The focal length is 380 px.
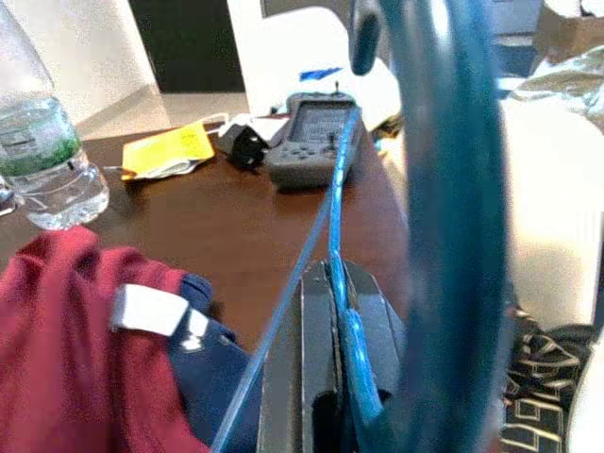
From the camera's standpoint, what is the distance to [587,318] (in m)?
0.471

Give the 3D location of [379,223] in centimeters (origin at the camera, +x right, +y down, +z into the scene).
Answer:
(7.5, 0.1, 36.6)

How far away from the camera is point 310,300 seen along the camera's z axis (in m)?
0.082

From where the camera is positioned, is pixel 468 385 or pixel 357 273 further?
pixel 357 273

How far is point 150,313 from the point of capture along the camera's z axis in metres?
0.213

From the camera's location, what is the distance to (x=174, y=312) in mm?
219

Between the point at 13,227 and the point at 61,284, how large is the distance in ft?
1.142

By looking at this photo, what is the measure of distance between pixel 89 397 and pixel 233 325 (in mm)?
131

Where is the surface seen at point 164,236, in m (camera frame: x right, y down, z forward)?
(-0.143, 0.015, 0.399)

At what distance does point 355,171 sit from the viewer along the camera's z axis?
45.4 cm

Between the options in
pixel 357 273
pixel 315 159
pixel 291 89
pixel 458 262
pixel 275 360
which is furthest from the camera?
pixel 291 89

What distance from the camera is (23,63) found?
348 millimetres

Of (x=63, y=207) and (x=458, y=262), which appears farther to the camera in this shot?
(x=63, y=207)

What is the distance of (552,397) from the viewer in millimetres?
464

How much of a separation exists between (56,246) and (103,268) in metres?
0.045

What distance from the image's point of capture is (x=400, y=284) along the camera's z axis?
0.991ft

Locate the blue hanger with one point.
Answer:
(444, 189)

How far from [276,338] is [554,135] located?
511mm
